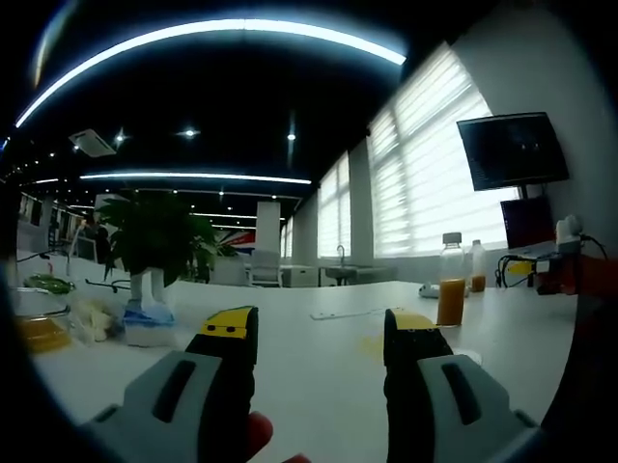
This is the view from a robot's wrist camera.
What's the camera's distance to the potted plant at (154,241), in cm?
33.3 cm
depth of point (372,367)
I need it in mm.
279 mm
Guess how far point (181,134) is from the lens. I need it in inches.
104.4 in
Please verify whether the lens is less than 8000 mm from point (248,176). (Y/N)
Y
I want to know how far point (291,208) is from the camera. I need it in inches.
229.7 in
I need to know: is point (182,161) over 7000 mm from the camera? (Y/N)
N
